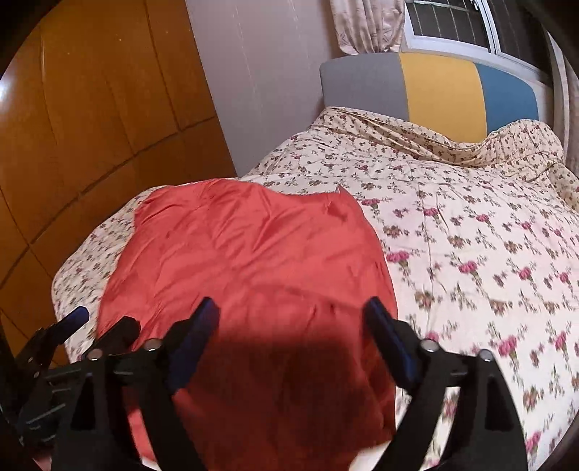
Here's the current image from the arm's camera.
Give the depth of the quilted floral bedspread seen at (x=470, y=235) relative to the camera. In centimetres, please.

Roughly 23.8 cm.

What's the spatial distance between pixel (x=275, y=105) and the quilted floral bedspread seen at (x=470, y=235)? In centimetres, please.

My estimate is 141.2 cm.

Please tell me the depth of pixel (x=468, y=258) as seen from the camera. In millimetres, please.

About 214 mm from the camera.

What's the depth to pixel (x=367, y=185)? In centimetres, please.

I'd say 37.1 cm.

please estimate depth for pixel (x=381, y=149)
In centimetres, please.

The depth is 81.1 cm.

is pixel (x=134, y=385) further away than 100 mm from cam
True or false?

False

